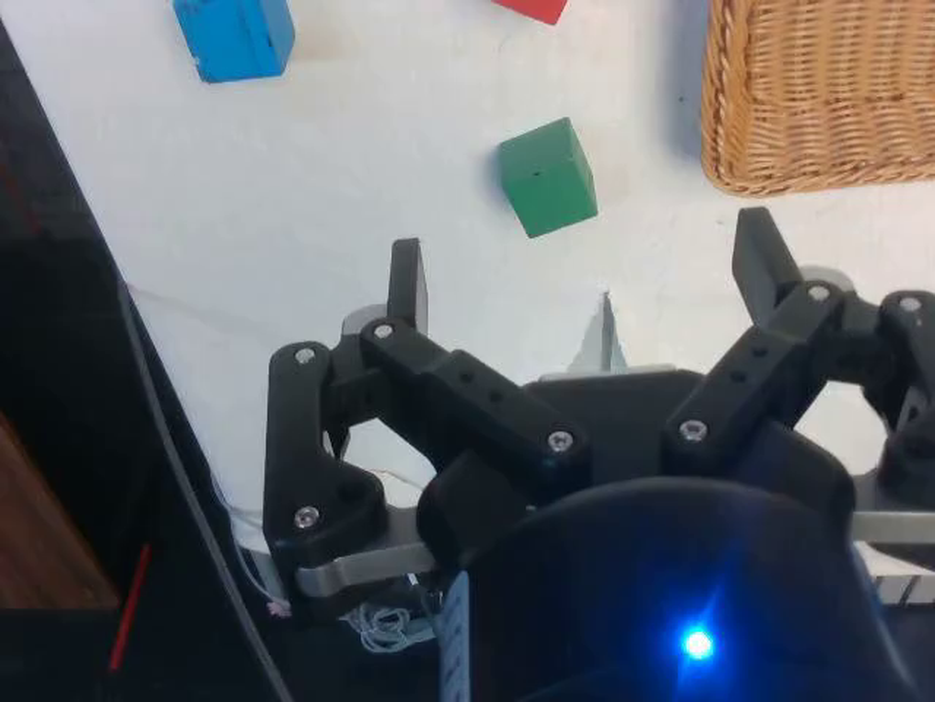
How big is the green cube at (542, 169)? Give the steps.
Actual size ≈ 6.7 cm
Endpoints: (528, 132), (565, 225)
Size in pixels = √((565 - 528)² + (225 - 132)²) = 100 px
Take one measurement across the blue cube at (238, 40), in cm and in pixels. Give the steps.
Actual size ≈ 6.2 cm
Endpoints: (187, 40), (292, 40)
Size in pixels = 292 - 187 = 105 px
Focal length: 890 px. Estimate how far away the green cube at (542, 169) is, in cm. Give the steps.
Depth = focal length × actual size / size in pixels = 890 × 6.7 / 100 = 59.6 cm
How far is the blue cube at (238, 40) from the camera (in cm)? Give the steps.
Depth = focal length × actual size / size in pixels = 890 × 6.2 / 105 = 52.6 cm
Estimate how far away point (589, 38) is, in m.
0.55
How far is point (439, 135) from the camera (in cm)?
60.3
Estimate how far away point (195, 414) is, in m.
0.82
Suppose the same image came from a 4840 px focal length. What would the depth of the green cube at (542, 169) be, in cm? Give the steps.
Depth = focal length × actual size / size in pixels = 4840 × 6.7 / 100 = 324.3 cm
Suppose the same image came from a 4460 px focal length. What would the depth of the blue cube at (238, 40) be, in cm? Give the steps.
Depth = focal length × actual size / size in pixels = 4460 × 6.2 / 105 = 263.4 cm
